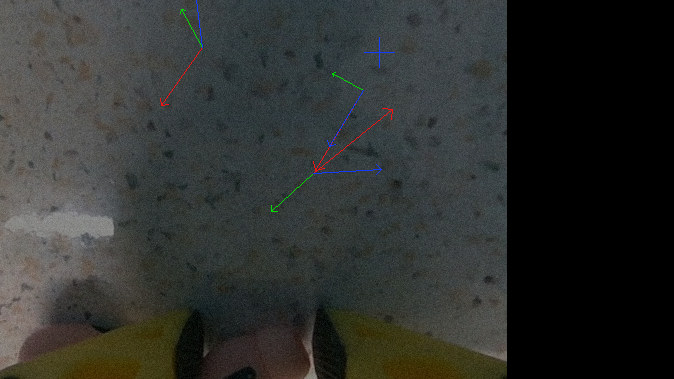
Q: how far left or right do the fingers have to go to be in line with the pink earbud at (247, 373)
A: 2 mm left.
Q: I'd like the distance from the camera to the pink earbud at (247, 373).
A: 84 mm.
